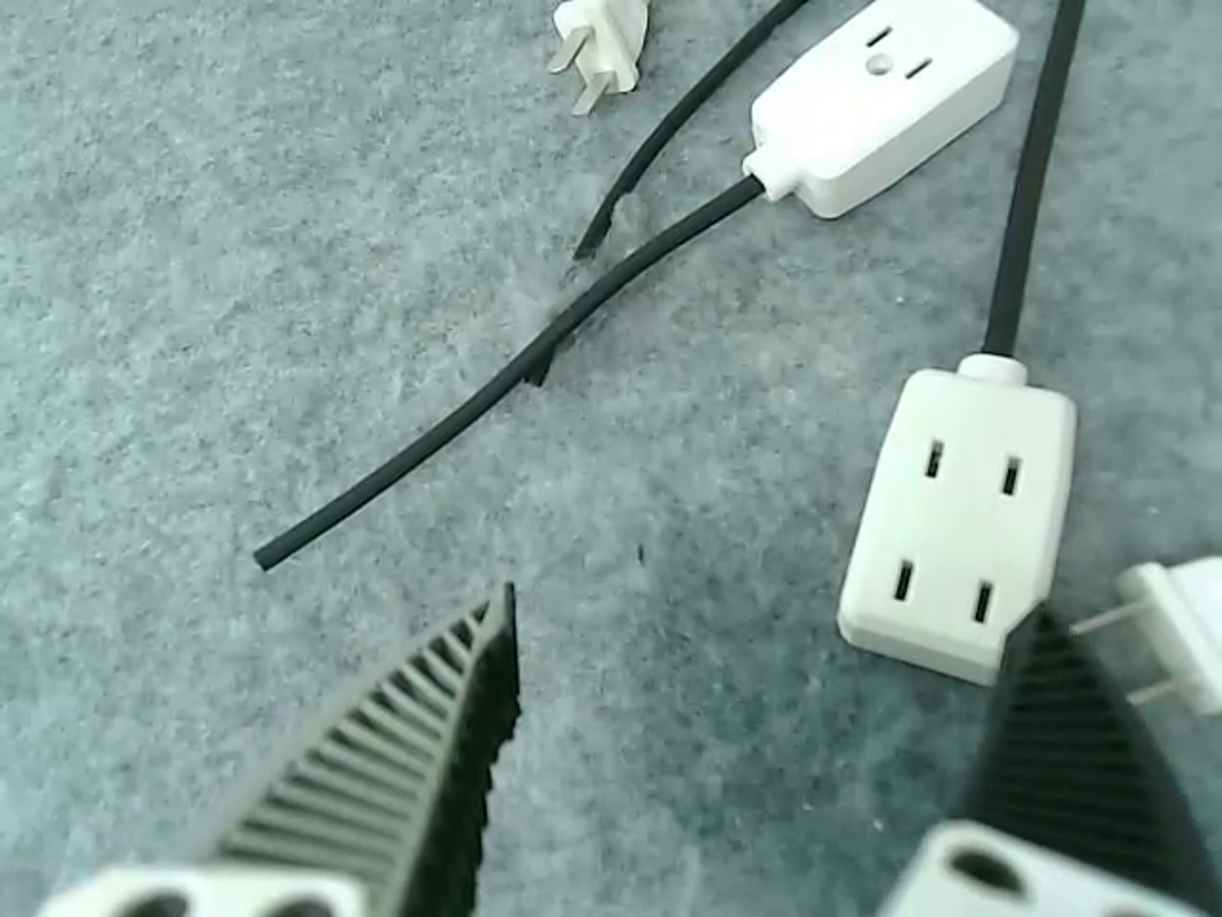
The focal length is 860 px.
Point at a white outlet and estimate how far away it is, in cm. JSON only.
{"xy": [955, 526], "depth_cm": 14.0}
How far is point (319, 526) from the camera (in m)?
0.18
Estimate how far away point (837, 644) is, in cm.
15.7
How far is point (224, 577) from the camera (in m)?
0.20
